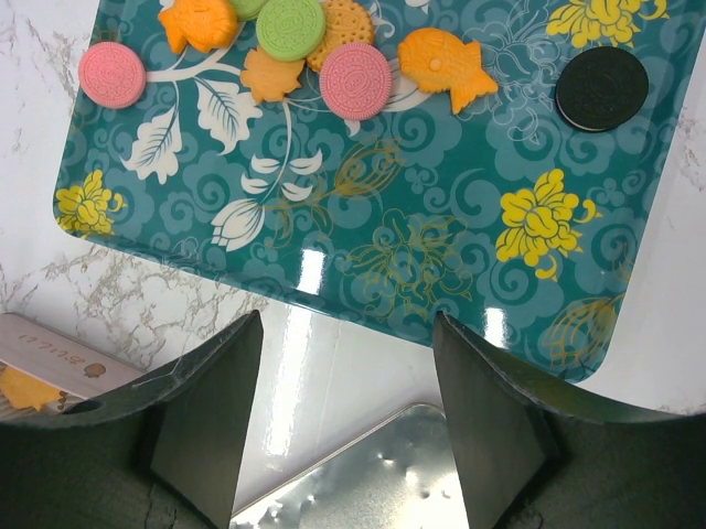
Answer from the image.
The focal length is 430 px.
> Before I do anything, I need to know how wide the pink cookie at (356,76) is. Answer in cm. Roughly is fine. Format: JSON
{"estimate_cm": 4}
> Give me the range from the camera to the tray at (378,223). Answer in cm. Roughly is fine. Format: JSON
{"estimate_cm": 27}
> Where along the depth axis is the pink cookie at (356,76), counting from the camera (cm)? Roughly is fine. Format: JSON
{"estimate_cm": 26}
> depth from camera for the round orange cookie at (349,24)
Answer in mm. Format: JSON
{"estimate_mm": 264}
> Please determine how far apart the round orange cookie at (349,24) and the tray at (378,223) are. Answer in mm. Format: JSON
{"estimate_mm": 124}
